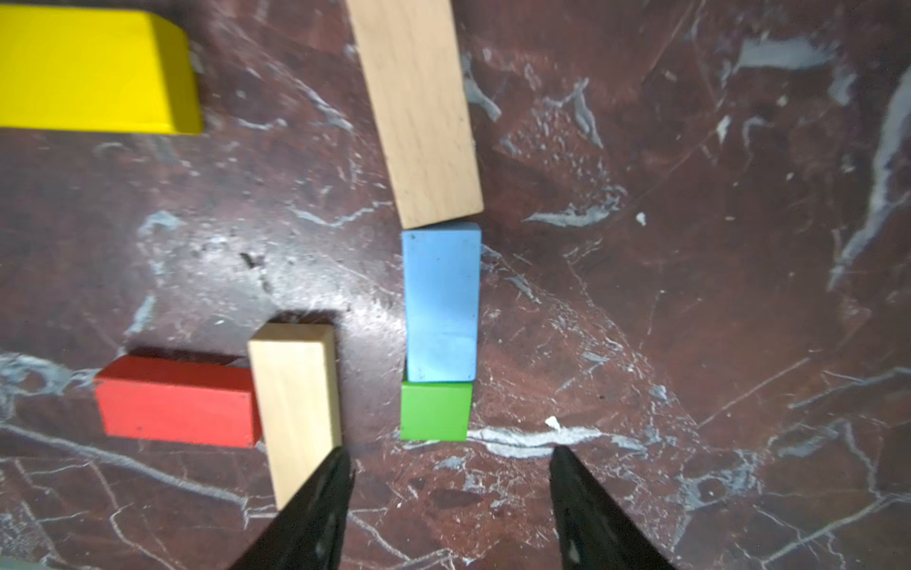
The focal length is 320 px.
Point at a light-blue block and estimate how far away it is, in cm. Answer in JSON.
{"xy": [441, 250], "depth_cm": 11.6}
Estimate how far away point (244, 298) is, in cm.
13.6
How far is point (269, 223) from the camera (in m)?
0.125
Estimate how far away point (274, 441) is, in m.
0.143
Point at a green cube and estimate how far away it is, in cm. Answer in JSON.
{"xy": [434, 404], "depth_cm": 13.9}
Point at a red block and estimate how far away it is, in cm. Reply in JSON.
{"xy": [166, 400], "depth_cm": 13.4}
